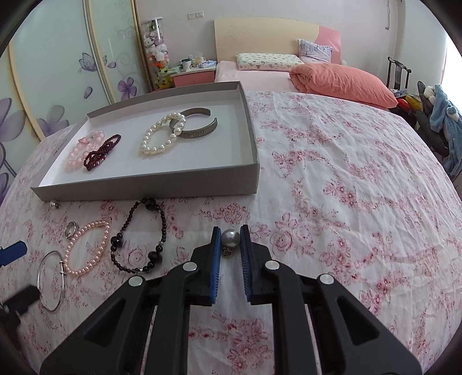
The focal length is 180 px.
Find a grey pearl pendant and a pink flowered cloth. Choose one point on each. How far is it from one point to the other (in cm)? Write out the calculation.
Grey pearl pendant: pixel (230, 237), depth ≈ 12.2 cm
Pink flowered cloth: pixel (355, 201), depth ≈ 14.0 cm
Gap across the image ≈ 12.1 cm
Depth gap = 14.0 − 12.2 = 1.8 cm
Straight-line distance = √(gap across the image² + depth gap²) = √(12.1² + 1.8²) = 12.2 cm
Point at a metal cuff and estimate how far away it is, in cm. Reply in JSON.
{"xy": [198, 133], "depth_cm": 20.7}
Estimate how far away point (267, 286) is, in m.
0.07
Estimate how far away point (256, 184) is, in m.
0.14
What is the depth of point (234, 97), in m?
0.27
